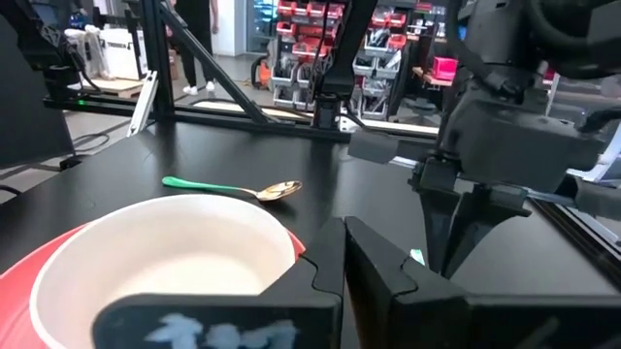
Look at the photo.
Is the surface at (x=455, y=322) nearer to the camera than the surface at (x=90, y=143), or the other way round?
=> The surface at (x=455, y=322) is nearer.
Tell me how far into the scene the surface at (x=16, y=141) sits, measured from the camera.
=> Maybe 190 centimeters.
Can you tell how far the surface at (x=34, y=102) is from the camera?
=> 191 centimeters, roughly.
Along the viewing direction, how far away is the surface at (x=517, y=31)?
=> 19 centimeters or so.
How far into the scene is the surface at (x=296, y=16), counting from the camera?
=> Approximately 211 centimeters.
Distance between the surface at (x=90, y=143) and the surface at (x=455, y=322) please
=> ~295 centimeters
